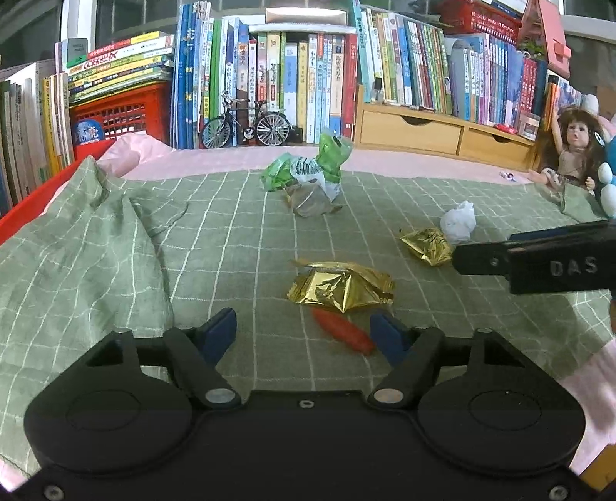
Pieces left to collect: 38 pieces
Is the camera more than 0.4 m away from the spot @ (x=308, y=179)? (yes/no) no
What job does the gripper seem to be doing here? Picking up litter
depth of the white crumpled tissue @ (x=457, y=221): 0.256 m
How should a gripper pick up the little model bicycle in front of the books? Grip it gently by its frame so the thin wheels and handlebars don't bend.
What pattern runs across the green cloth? It has a grid of thin, pale lines forming checks.
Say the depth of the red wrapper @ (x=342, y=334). 0.165 m
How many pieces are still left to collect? 38 pieces
